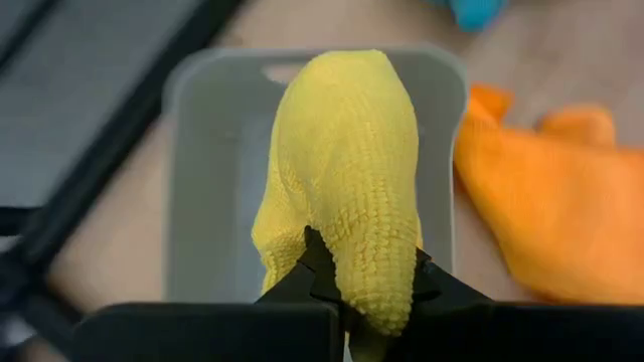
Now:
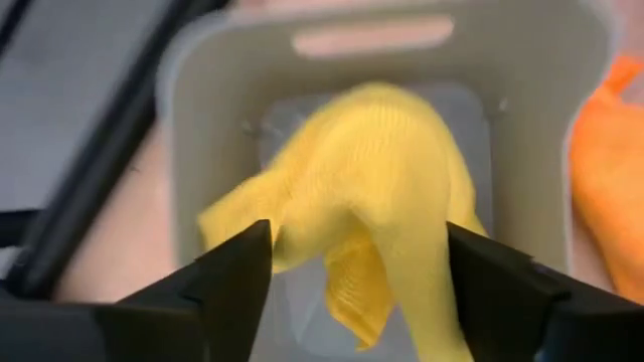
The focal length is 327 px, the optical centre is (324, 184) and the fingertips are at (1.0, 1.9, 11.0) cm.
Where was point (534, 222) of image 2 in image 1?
[433, 214]
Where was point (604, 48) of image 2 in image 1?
[461, 90]
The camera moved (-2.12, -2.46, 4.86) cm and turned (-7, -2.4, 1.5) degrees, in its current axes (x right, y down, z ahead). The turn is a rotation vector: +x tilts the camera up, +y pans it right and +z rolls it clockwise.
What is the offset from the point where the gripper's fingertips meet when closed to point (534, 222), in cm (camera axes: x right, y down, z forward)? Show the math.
Same point in image 1: (433, 214)
Lens distortion: small
Corrected for the turn = (433, 214) rotated by (7, 2.4, -1.5) degrees = (448, 171)
Shift in x = 448 - 534 = -86 px
Pixels from centre = 448 - 324 = 124 px
Depth = (focal length · move right - pixels from centre · move ahead) / shift = (327 · (-2.12) - 124 · 4.86) / (-86) = (-693.24 - 602.64) / (-86) = -1295.88 / (-86) = 15.1 cm
Right of the camera = (x - centre x) · depth / focal length = (534 - 324) · 15.1 / 327 = 9.7 cm
Down from the camera = (y - centre y) · depth / focal length = (222 - 184) · 15.1 / 327 = 1.8 cm
From the fingertips = (right, down, depth) - fingertips = (9.7, 1.8, 15.1) - (1.0, 1.9, 11.0) = (8.7, -0.1, 4.1) cm
Between the fingers? no
